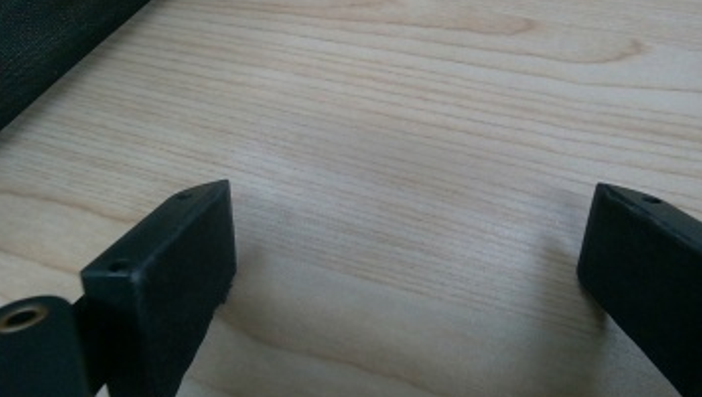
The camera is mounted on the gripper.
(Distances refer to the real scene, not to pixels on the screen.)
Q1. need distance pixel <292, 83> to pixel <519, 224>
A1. 2.9 in

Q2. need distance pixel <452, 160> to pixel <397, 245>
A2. 1.1 in

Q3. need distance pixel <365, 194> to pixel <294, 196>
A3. 0.7 in

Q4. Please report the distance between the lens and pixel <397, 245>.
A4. 4.1 in

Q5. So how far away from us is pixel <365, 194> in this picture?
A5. 4.3 in

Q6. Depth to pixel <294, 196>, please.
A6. 4.3 in

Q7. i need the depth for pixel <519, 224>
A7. 4.1 in

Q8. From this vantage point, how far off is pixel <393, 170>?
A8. 4.4 in

